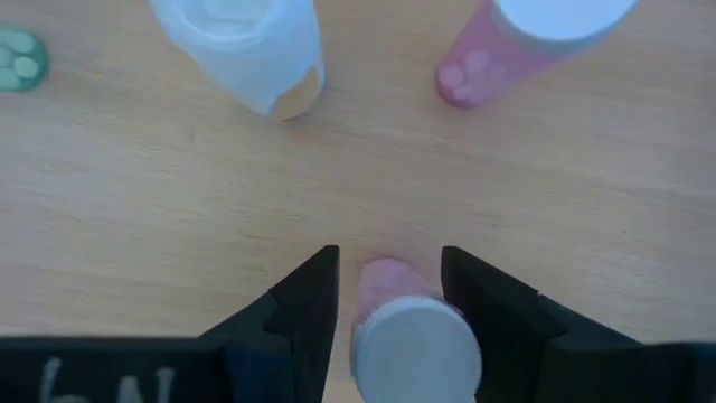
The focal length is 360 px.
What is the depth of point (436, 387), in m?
0.065
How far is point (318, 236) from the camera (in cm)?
13.2
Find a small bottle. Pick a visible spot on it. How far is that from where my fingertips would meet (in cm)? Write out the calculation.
Where the fingertips would meet: at (391, 260), depth ~ 10.9 cm
Small bottle: at (24, 54), depth ~ 12.3 cm
Ahead = object depth - fingertip depth = 12.3 - 10.9 = 1.4 cm
Right of the fingertips ~ -12.5 cm
Down from the fingertips ~ -6.8 cm
Total distance = sqrt(ahead**2 + right**2 + down**2) = sqrt(1.4**2 + (-12.5)**2 + (-6.8)**2) = 14.3 cm
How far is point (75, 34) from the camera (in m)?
0.127
